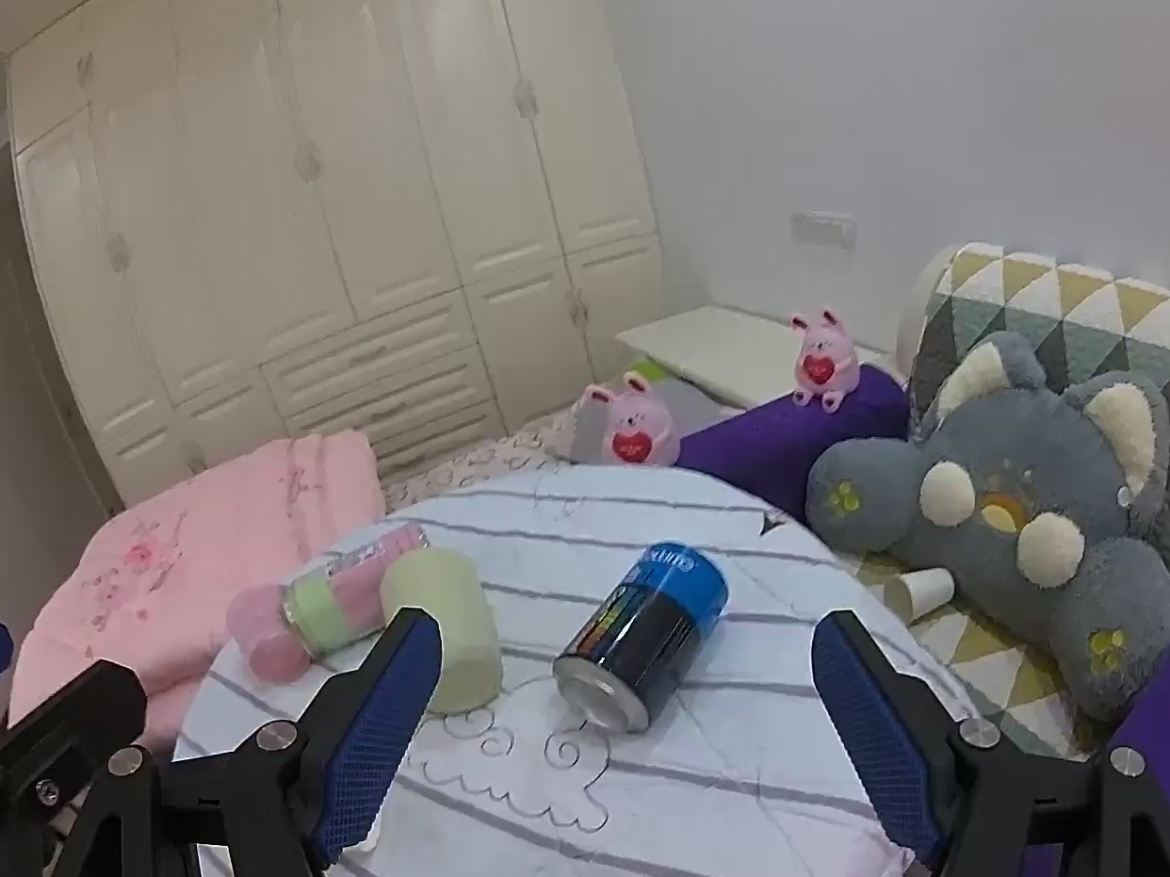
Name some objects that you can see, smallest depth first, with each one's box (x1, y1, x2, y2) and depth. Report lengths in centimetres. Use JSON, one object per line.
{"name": "blue and black can", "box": [553, 543, 728, 733], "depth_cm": 29.5}
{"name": "pink and green bottle", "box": [227, 523, 428, 684], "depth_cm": 38.7}
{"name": "white paper cup", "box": [883, 568, 956, 624], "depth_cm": 71.8}
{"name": "pink pig plush toy", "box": [584, 371, 680, 466], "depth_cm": 80.9}
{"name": "pink blanket", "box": [8, 431, 384, 748], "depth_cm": 85.5}
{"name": "purple cushion", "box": [677, 365, 909, 521], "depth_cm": 88.0}
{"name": "pink pig plush toy", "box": [791, 309, 860, 413], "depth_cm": 90.4}

